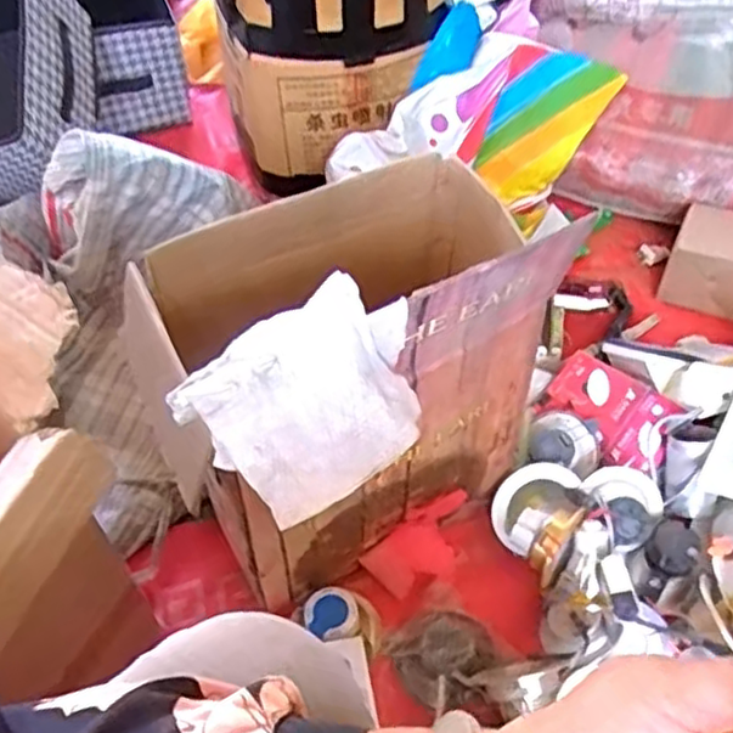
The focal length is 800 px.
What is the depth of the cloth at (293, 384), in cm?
50.5
